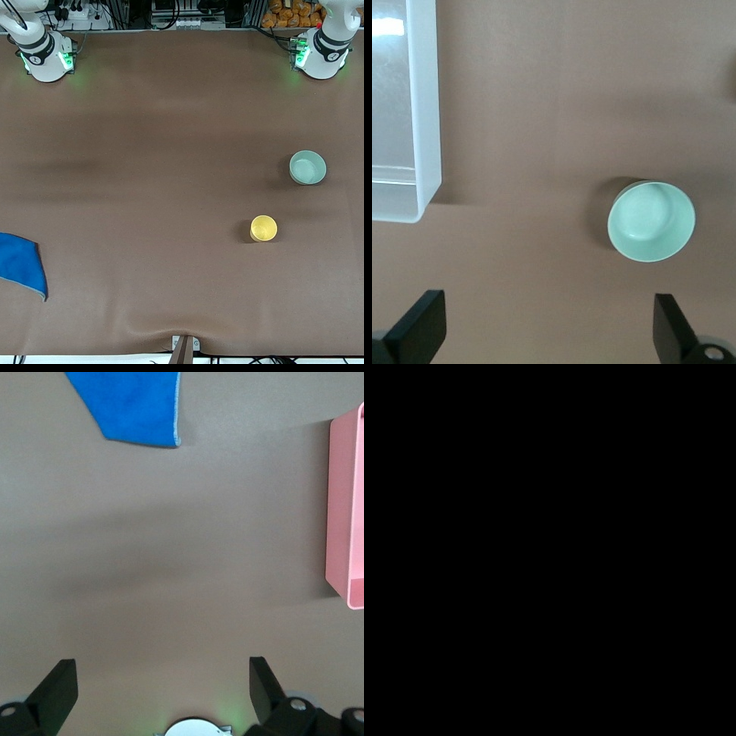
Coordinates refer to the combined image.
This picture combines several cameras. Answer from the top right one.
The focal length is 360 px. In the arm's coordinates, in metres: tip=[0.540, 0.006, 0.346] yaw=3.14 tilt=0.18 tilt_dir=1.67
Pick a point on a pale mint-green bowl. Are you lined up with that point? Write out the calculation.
Pale mint-green bowl: pixel (651, 221)
Going straight down, the gripper lands at: (560, 159)
Error right in the picture ≈ 0.132 m
Error up in the picture ≈ -0.098 m
Picture right, in the arm's axes = (cos(yaw), sin(yaw)) = (cos(3.14), sin(3.14)) = (-1.000, 0.002)
Picture up, in the arm's axes = (-sin(yaw), cos(yaw)) = (-0.002, -1.000)
Move = error right × picture right + error up × picture up = 0.132 × (-1.000, 0.002) + (-0.098) × (-0.002, -1.000) = (-0.132, 0.098) m
New position = tip + move = (0.540, 0.006) + (-0.132, 0.098) = (0.408, 0.104) m
Distance to move = √((-0.132)² + 0.098²) = 0.164 m
Lined up (within 0.02 m)? 0.164 ≥ 0.02, so no
